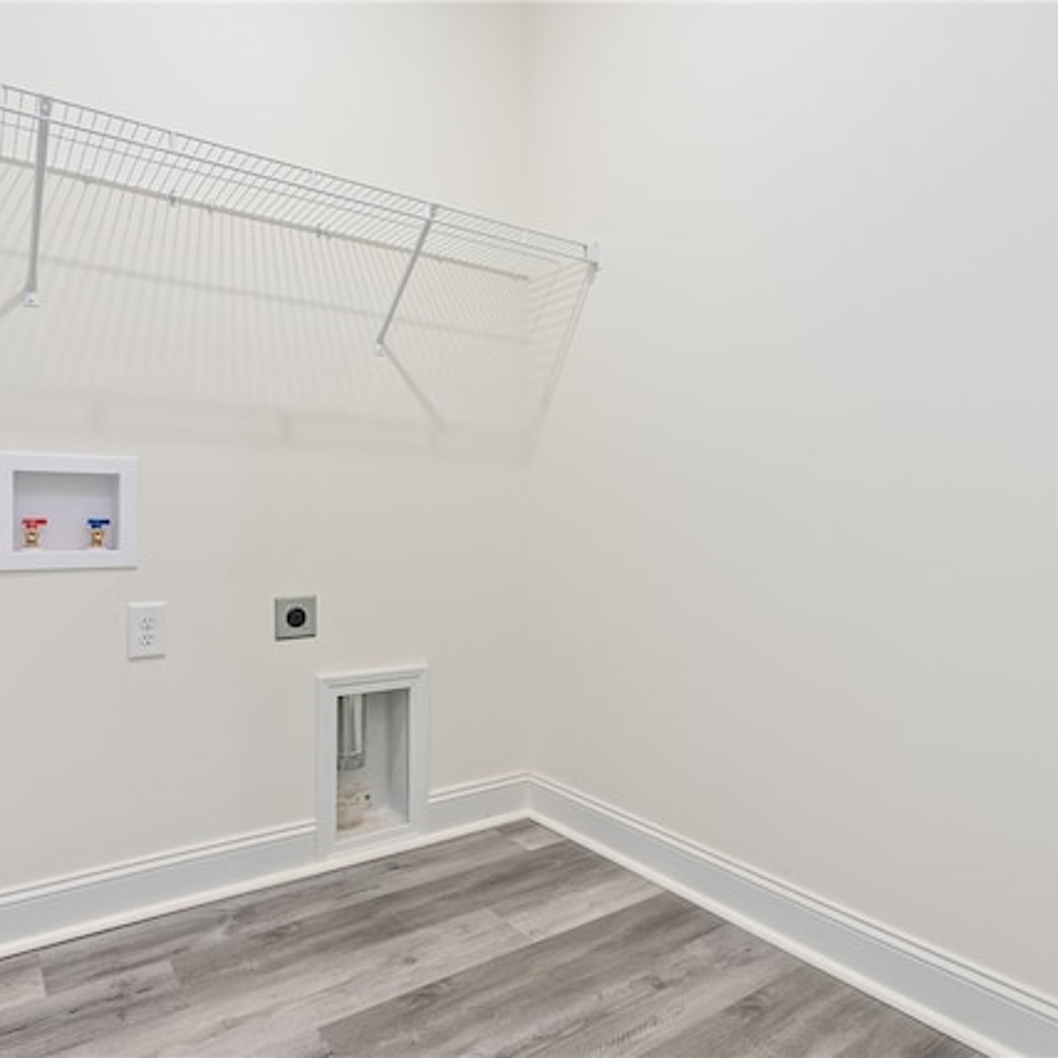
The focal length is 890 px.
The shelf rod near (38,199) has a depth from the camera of 1.51 m.
